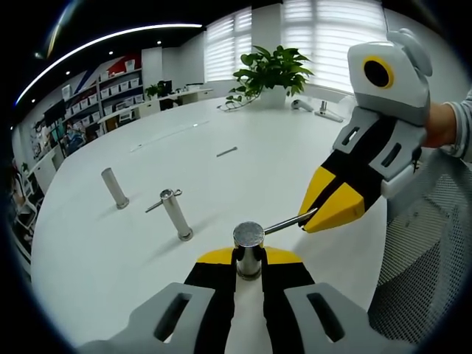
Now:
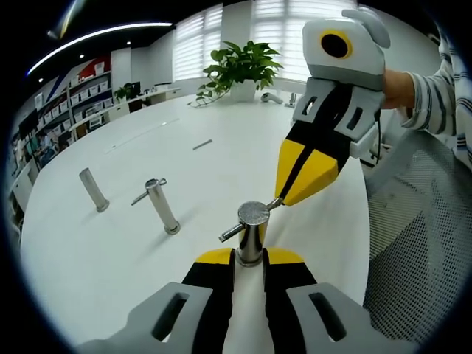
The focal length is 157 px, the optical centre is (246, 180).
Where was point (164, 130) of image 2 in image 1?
[191, 133]
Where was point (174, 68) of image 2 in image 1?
[206, 69]
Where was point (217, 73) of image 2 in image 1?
[247, 77]
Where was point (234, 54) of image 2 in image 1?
[264, 59]
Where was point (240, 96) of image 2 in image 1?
[270, 101]
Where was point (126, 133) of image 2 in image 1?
[153, 133]
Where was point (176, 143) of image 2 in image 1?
[201, 148]
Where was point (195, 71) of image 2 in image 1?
[227, 73]
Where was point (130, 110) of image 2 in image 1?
[161, 108]
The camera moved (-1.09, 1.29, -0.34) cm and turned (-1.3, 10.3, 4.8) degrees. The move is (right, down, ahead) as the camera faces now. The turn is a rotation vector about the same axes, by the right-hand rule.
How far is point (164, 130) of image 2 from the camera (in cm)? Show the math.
Same point in image 1: (191, 133)
Lens distortion: too large to triangulate
Depth ≈ 39.4 cm
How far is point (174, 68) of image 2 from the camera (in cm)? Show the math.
Same point in image 1: (206, 69)
Lens distortion: too large to triangulate
Depth ≈ 292.4 cm
